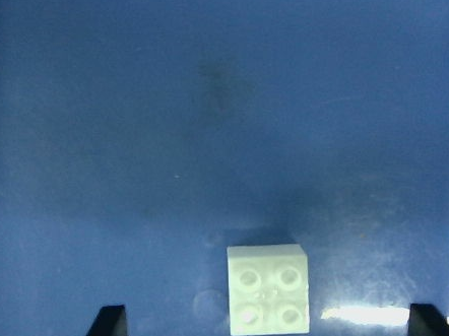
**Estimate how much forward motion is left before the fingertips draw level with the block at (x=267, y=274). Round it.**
4 centimeters

